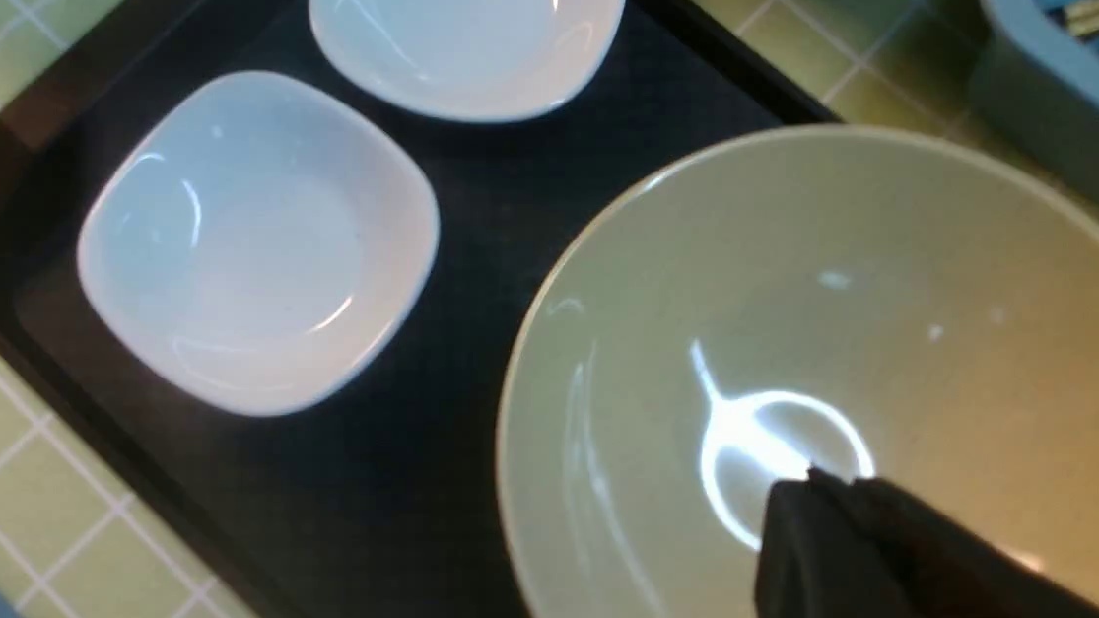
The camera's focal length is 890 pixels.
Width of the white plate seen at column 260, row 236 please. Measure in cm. About 12.9 centimetres.
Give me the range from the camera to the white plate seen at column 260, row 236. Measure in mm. Its depth is about 373 millimetres.
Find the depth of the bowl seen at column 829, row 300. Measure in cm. 32.1 centimetres, roughly.
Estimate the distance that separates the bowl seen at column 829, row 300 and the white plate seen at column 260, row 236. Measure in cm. The distance is about 22.6 centimetres.
